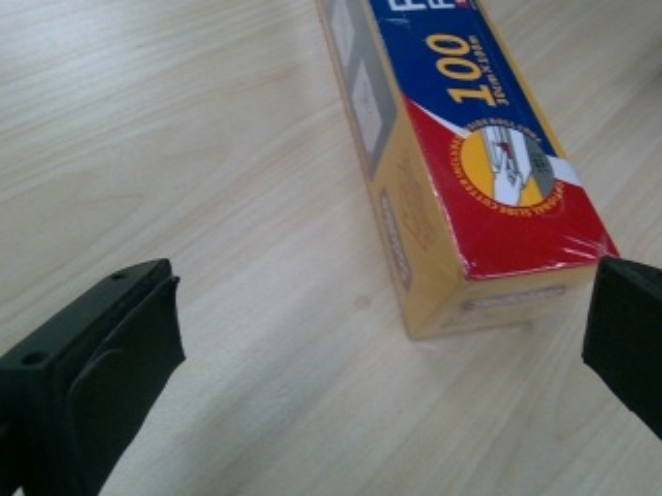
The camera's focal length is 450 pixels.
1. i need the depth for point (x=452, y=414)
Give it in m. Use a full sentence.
The depth at point (x=452, y=414) is 0.152 m.
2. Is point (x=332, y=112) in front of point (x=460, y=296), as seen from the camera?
Nope
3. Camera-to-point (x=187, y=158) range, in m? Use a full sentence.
Point (x=187, y=158) is at a depth of 0.185 m.
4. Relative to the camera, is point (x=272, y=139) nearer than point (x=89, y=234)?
Nope
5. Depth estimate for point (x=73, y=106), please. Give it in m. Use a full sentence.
From the viewpoint of this photo, point (x=73, y=106) is 0.188 m away.
